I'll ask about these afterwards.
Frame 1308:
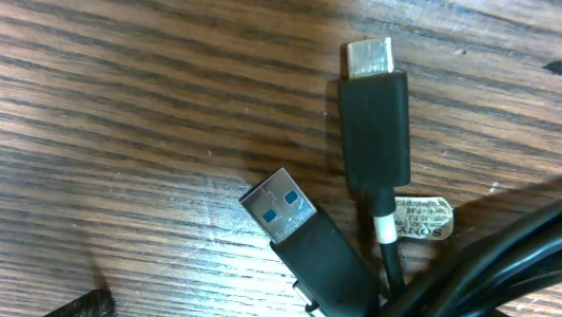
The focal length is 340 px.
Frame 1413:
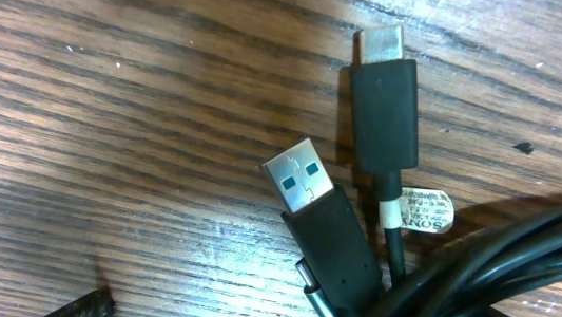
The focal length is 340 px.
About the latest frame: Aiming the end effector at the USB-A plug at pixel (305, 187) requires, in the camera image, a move up.
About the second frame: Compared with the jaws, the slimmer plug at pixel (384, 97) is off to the right.
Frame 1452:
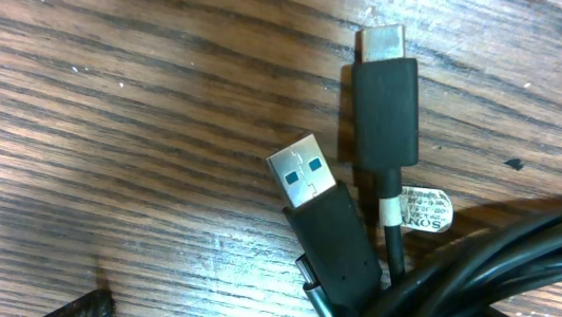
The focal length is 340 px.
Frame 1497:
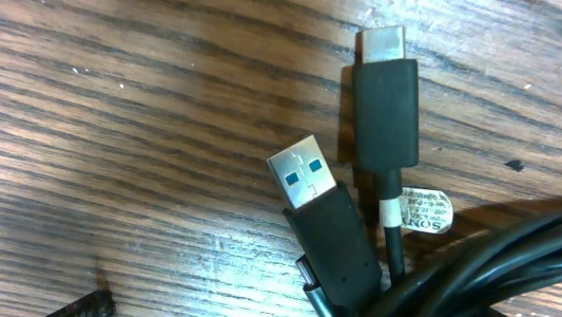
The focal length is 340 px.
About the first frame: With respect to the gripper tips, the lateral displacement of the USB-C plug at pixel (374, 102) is 19mm to the right.
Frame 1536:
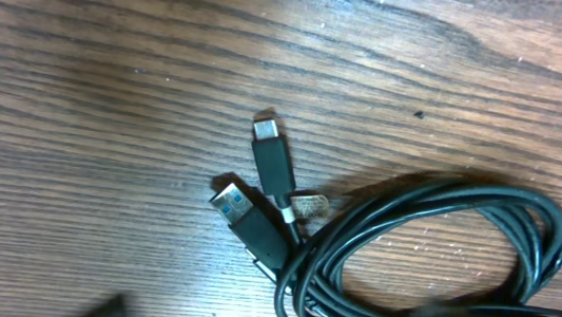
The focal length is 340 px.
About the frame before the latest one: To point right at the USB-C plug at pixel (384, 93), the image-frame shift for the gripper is up.
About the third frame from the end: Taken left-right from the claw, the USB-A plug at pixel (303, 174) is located 6mm to the right.
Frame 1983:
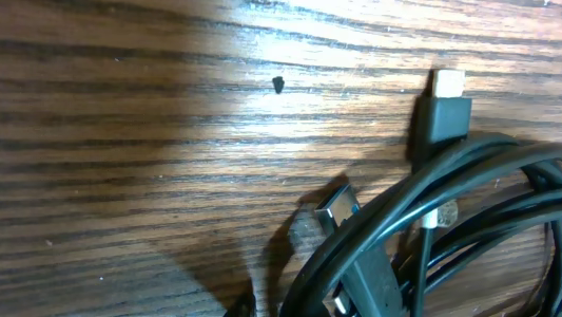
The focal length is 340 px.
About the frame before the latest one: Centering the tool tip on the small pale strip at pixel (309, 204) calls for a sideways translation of 12mm to the right.
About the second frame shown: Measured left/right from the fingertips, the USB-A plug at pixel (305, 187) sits 6mm to the right.
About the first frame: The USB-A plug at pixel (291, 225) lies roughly 32mm from the fingertips.
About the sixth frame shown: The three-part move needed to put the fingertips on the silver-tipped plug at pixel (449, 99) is 40mm to the right, 56mm up and 11mm forward.
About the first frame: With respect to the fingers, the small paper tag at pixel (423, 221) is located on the right.
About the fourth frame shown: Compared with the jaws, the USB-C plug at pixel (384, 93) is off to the right.
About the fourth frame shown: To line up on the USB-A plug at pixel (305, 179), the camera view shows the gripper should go up.
